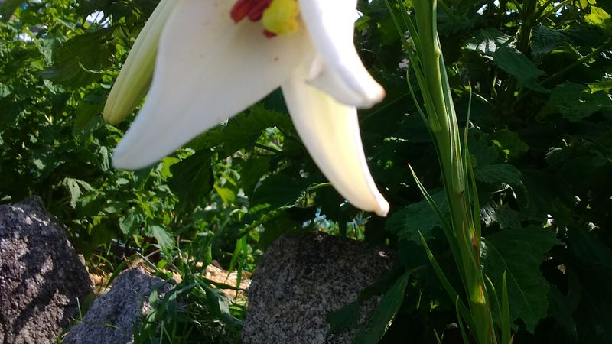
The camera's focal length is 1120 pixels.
How far is the spot at pixel (278, 60) from the lily petal @ (205, 77)? Answer: 0.028m
Say the depth of the lily petal @ (205, 77). Answer: 0.413m
Give the 3D distance separating the spot at pixel (247, 82) and the spot at pixel (215, 102). Answer: 0.017m
